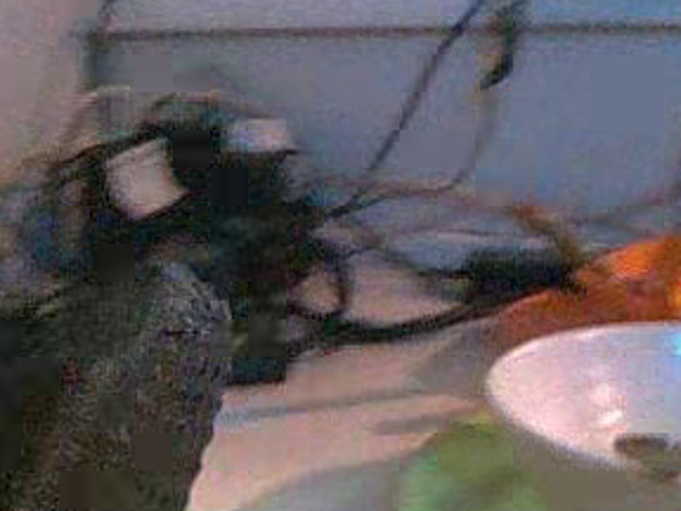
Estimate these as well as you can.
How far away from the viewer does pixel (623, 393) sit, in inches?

13.6

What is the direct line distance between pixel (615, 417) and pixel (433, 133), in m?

0.433

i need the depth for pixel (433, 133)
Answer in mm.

742

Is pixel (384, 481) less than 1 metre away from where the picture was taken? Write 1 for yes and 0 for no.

1

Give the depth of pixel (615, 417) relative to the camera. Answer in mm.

338

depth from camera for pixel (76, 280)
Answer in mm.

762

